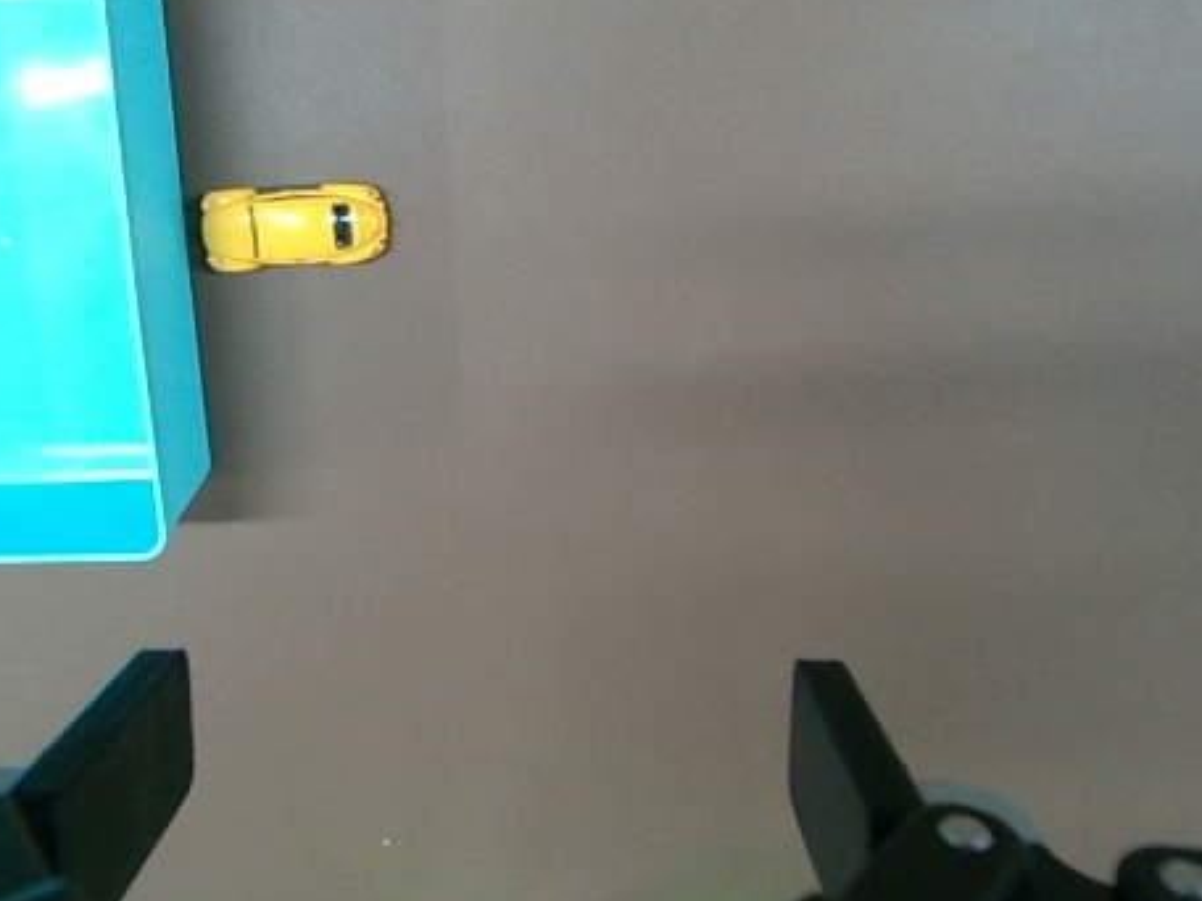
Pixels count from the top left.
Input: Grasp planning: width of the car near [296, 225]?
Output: 1.6 inches
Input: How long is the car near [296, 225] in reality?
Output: 4.2 inches
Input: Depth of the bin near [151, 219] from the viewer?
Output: 21.4 inches
